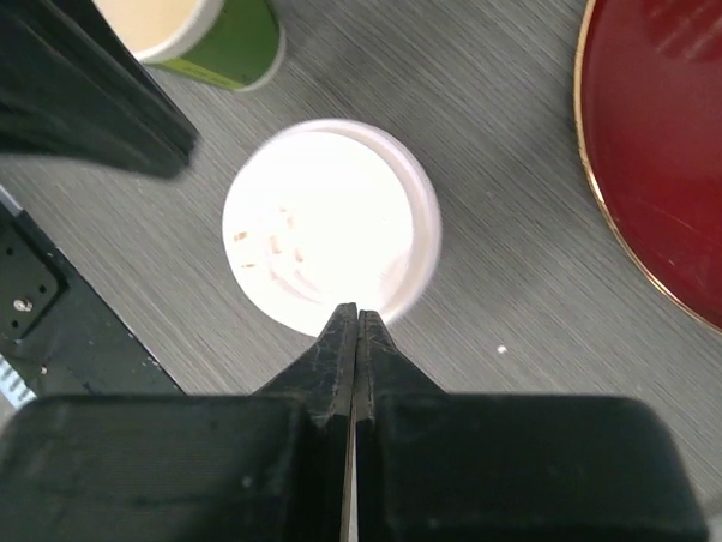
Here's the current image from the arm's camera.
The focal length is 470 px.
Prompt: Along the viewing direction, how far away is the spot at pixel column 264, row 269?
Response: 7.5 inches

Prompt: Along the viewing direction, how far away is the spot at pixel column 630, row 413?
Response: 1.3 inches

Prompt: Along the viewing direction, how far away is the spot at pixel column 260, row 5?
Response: 9.9 inches

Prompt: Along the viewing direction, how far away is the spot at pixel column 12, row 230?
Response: 14.0 inches

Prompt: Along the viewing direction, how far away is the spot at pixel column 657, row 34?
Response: 9.8 inches

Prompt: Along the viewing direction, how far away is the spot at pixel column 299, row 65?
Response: 11.9 inches

